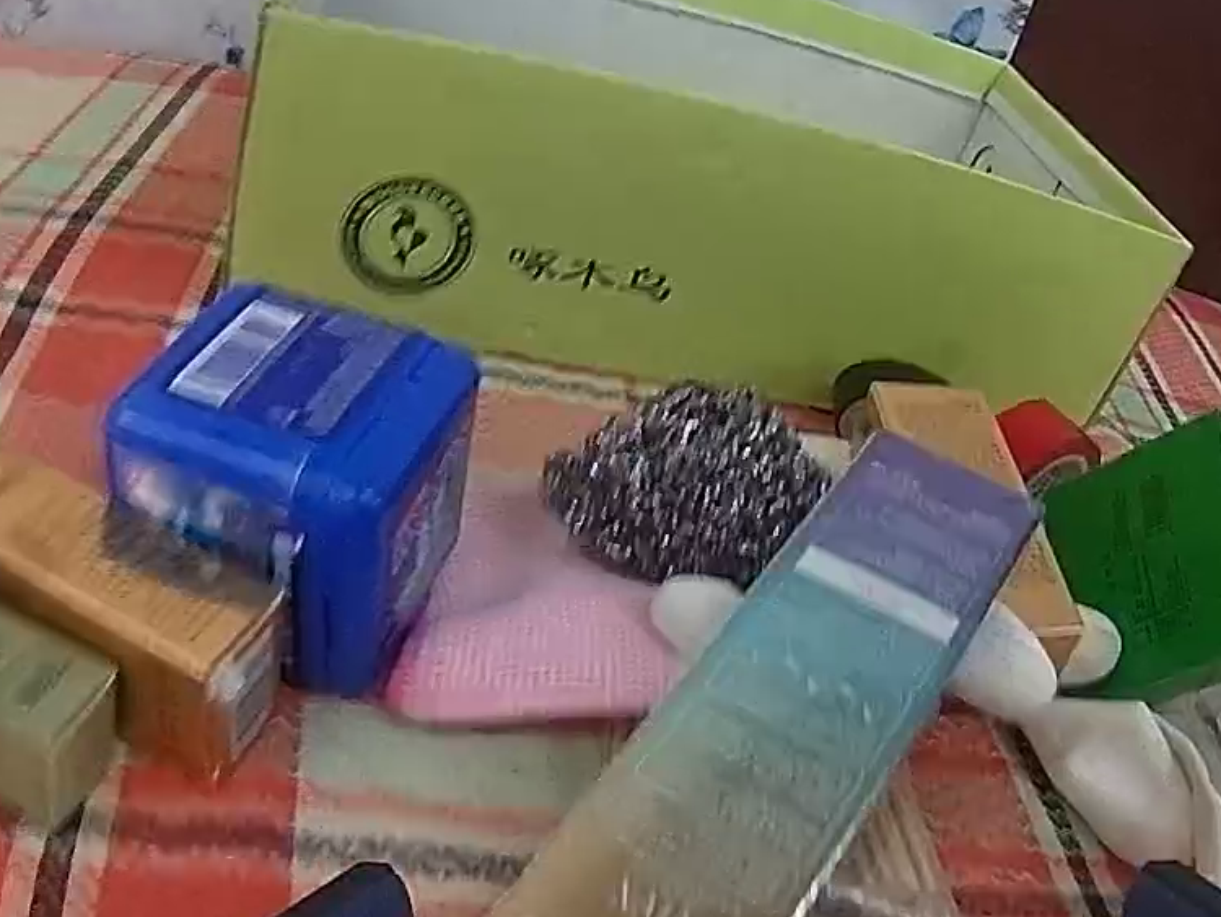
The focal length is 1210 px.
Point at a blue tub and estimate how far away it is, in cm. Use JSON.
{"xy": [293, 487], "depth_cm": 18.9}
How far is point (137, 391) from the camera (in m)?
0.191
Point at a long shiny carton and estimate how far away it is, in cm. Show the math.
Pixel: (736, 763)
Edge pixels: (658, 705), (854, 839)
Span in the image = sqrt((854 - 658)^2 + (839 - 705)^2) = 237 px
Physical span: about 3.8 cm
Distance from the camera = focal length * physical span / span in the image = 1210 * 3.8 / 237 = 19.4 cm
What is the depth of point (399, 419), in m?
0.206
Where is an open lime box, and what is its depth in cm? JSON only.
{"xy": [684, 194], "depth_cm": 30.5}
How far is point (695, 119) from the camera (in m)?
0.290
